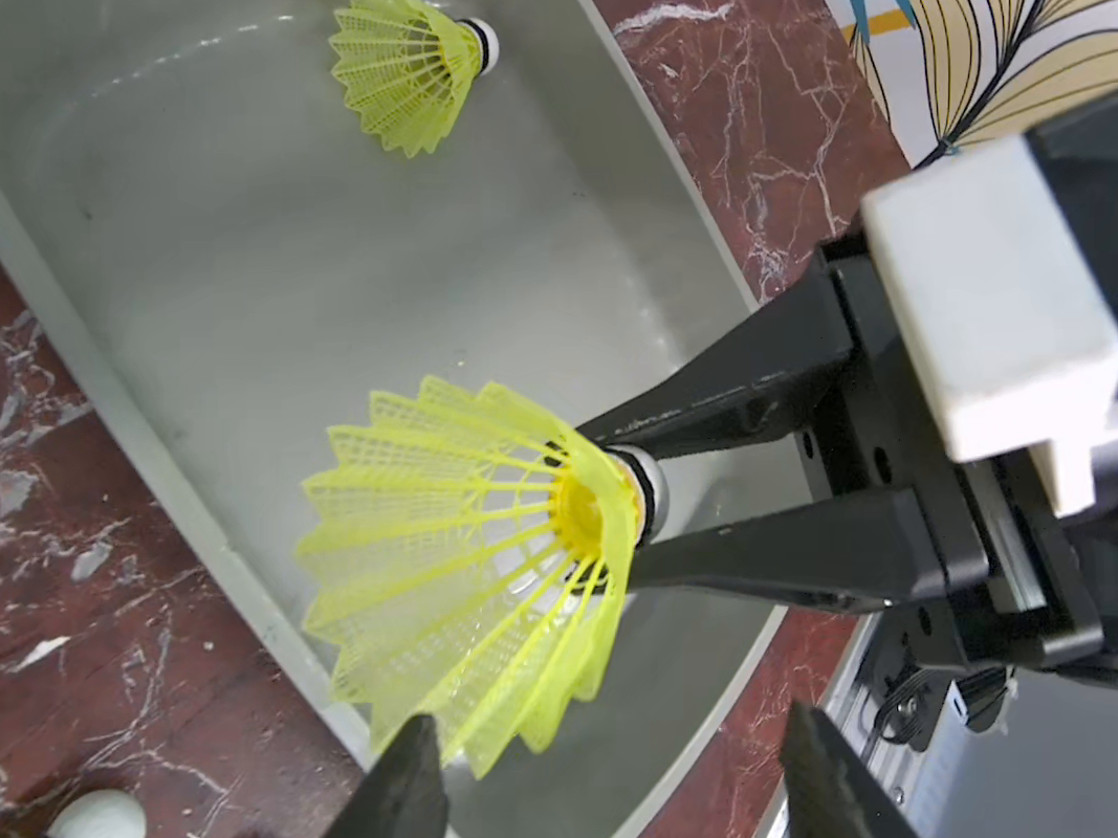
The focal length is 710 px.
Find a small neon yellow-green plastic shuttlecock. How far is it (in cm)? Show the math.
Position in the image: (410, 57)
Endpoints: (337, 18), (462, 103)
Span in pixels = sqrt((462 - 337)^2 + (103 - 18)^2) = 151 px
Real span: about 6.5 cm
Distance = focal length * real span / span in pixels = 710 * 6.5 / 151 = 30.6 cm
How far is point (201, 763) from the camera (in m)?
0.245
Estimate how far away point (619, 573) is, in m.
0.141
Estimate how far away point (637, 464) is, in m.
0.164
